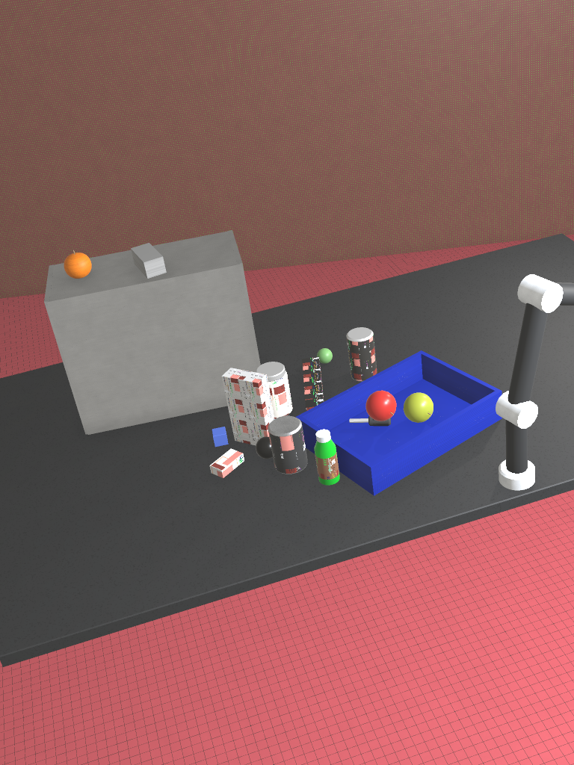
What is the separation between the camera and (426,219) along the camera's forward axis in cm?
466.7

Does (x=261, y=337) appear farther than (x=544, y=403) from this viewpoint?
Yes

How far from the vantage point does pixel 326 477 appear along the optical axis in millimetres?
1935

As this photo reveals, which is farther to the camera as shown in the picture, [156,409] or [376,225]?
[376,225]

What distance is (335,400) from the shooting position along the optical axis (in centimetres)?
208.7

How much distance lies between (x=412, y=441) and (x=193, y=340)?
1.905ft

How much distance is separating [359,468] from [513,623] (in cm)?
101.1

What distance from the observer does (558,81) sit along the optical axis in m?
4.279

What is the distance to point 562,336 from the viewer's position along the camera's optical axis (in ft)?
7.606

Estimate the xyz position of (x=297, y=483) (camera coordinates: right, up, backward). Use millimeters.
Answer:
(22, -218, -1964)

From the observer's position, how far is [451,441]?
1.982m

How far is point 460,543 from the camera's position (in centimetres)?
291.6

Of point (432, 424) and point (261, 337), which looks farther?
point (261, 337)

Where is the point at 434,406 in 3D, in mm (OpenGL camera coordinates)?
(344, -57, -2130)

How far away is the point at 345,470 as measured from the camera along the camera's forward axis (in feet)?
6.408

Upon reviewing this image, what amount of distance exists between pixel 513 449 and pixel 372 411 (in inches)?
13.69

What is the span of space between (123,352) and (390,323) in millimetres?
759

